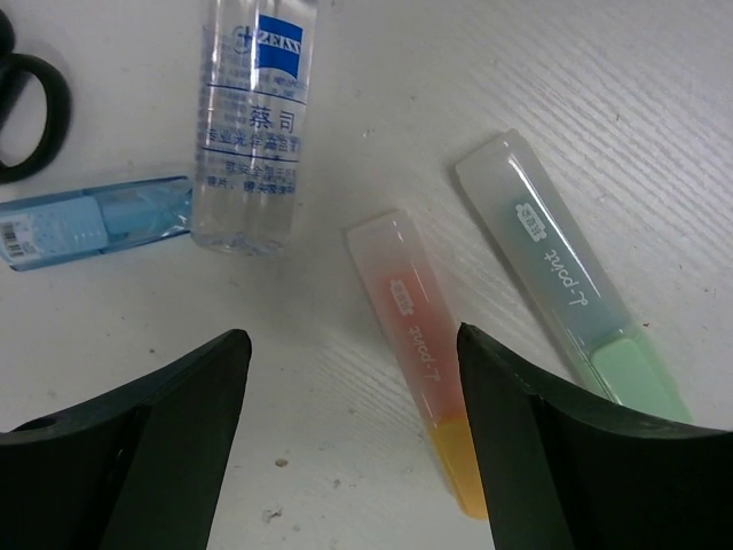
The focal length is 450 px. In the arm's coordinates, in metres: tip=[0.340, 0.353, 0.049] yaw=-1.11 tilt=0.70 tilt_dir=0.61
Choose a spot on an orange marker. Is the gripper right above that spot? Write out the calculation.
Orange marker: pixel (418, 323)
Where the gripper would land: (360, 321)
Offset right in the picture ~ 0.021 m
Offset up in the picture ~ 0.003 m
Picture right, in the arm's axes = (cos(yaw), sin(yaw)) = (cos(-1.11), sin(-1.11)) = (0.445, -0.896)
Picture up, in the arm's axes = (-sin(yaw), cos(yaw)) = (0.896, 0.445)
Move = offset right * picture right + offset up * picture up = 0.021 * (0.445, -0.896) + 0.003 * (0.896, 0.445) = (0.012, -0.017) m
Target = tip + move = (0.340, 0.353) + (0.012, -0.017) = (0.352, 0.336) m
Length of the move = sqrt(0.012**2 + (-0.017)**2) = 0.021 m
Lined up (within 0.02 m)? 0.021 >= 0.02, so no
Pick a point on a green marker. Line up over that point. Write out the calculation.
Green marker: pixel (505, 180)
Where the gripper would land: (360, 321)
Offset right in the picture ~ 0.048 m
Offset up in the picture ~ 0.049 m
Picture right, in the arm's axes = (cos(yaw), sin(yaw)) = (cos(-1.11), sin(-1.11)) = (0.445, -0.896)
Picture up, in the arm's axes = (-sin(yaw), cos(yaw)) = (0.896, 0.445)
Move = offset right * picture right + offset up * picture up = 0.048 * (0.445, -0.896) + 0.049 * (0.896, 0.445) = (0.065, -0.021) m
Target = tip + move = (0.340, 0.353) + (0.065, -0.021) = (0.405, 0.332) m
Length of the move = sqrt(0.065**2 + (-0.021)**2) = 0.068 m
Lined up to begin with (within 0.02 m)? 0.068 >= 0.02, so no
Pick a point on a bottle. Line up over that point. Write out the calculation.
Bottle: pixel (258, 40)
Where the gripper would land: (360, 321)
Offset right in the picture ~ -0.021 m
Offset up in the picture ~ 0.088 m
Picture right, in the arm's axes = (cos(yaw), sin(yaw)) = (cos(-1.11), sin(-1.11)) = (0.445, -0.896)
Picture up, in the arm's axes = (-sin(yaw), cos(yaw)) = (0.896, 0.445)
Move = offset right * picture right + offset up * picture up = -0.021 * (0.445, -0.896) + 0.088 * (0.896, 0.445) = (0.070, 0.058) m
Target = tip + move = (0.340, 0.353) + (0.070, 0.058) = (0.410, 0.411) m
Length of the move = sqrt(0.070**2 + 0.058**2) = 0.091 m
Lined up to begin with (within 0.02 m)? 0.091 >= 0.02, so no
